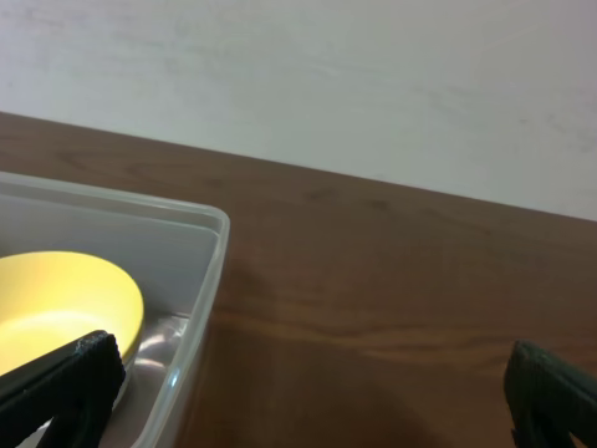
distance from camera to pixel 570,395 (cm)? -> 7.0
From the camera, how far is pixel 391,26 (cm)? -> 51.9
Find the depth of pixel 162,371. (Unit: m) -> 0.284
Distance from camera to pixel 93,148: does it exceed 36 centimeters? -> yep
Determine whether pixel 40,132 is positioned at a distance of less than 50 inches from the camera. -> yep
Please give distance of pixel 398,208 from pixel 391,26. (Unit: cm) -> 24.0
